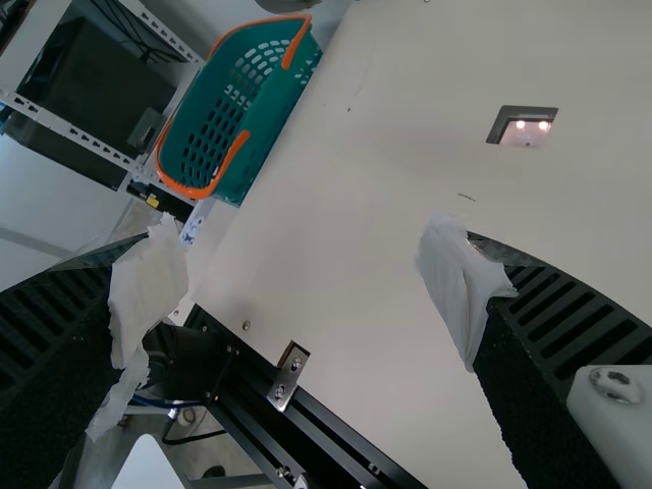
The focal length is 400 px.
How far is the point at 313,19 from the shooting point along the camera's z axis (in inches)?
32.29

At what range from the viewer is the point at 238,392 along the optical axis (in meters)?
0.553

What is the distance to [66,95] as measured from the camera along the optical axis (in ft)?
3.336

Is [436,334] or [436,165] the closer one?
[436,334]

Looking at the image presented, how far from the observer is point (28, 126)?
3.261 ft

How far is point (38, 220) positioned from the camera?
221.7 cm

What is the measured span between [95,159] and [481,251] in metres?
1.235

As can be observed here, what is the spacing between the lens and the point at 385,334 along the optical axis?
0.442 metres

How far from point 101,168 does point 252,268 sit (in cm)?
77.0

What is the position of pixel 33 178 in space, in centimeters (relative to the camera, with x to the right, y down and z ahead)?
(-160.5, -35.9, 216.1)

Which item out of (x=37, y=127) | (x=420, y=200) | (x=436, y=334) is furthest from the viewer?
(x=37, y=127)

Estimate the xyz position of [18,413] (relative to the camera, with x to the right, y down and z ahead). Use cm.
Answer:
(-4.8, 2.6, 6.2)

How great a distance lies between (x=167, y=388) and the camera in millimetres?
517

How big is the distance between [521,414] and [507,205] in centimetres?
38.8

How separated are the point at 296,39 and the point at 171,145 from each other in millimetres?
340

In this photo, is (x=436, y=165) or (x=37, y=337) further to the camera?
(x=436, y=165)

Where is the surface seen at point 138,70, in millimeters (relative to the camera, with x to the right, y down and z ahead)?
(-536, -493, 1124)

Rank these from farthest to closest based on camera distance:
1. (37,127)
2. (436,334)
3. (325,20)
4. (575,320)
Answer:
(37,127) → (325,20) → (436,334) → (575,320)

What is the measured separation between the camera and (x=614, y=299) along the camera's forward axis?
335mm

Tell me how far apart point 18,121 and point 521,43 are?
3.792 feet

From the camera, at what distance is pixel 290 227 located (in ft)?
1.947

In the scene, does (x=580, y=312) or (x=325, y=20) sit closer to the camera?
(x=580, y=312)

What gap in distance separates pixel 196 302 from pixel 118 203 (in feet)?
7.147
